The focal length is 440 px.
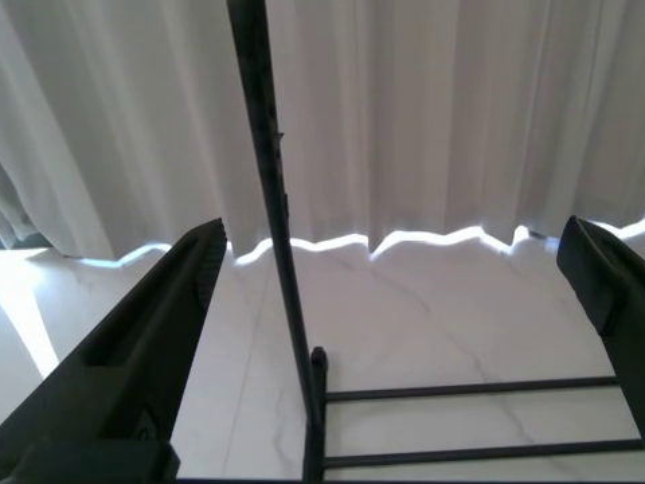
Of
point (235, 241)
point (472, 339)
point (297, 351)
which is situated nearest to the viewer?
point (297, 351)

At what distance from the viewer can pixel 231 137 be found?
1232mm

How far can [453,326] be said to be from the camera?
106.0 centimetres

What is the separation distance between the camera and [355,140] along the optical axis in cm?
120.5

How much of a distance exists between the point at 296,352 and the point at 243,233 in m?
0.79

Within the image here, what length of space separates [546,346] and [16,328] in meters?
1.33

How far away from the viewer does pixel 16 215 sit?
1.39 meters

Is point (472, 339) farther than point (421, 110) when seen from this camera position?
No

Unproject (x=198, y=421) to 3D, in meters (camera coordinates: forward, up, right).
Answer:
(0.900, -0.364, -0.250)

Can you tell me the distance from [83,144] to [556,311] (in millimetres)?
1340

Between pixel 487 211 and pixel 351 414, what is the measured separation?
772mm

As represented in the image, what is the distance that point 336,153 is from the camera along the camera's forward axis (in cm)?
125.1

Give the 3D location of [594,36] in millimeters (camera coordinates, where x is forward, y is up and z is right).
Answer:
(1017, 505, 668)

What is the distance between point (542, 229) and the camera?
1.31 metres

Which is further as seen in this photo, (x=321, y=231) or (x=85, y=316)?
(x=321, y=231)

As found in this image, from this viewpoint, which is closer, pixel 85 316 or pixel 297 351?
pixel 297 351

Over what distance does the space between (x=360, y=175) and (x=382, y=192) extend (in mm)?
94

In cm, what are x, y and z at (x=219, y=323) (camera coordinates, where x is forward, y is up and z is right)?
(114.1, -20.9, -26.1)

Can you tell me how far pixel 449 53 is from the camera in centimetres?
107.9

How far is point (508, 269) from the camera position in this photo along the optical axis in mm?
1220

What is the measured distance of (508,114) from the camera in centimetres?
114.6

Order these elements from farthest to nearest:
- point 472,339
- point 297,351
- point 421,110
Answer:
point 421,110 → point 472,339 → point 297,351

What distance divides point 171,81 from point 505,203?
3.246 feet
